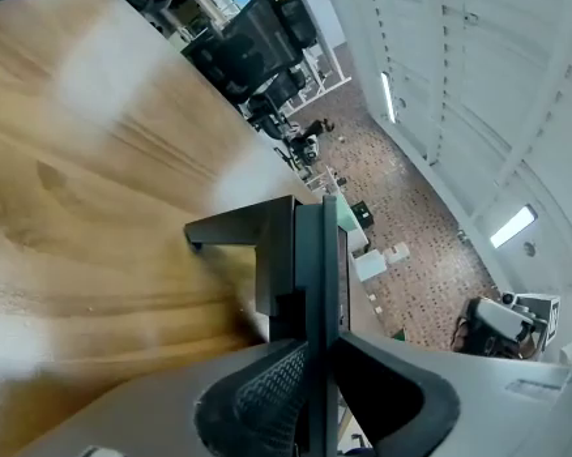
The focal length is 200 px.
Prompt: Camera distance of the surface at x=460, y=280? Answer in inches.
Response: About 96.4 in

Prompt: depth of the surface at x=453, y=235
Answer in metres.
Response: About 2.695 m

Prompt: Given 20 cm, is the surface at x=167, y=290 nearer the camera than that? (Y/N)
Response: Y

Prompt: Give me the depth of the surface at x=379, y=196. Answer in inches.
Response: About 138.0 in

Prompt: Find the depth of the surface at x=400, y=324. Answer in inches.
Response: About 105.5 in

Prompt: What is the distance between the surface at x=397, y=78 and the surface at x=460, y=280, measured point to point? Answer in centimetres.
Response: About 380.4 cm

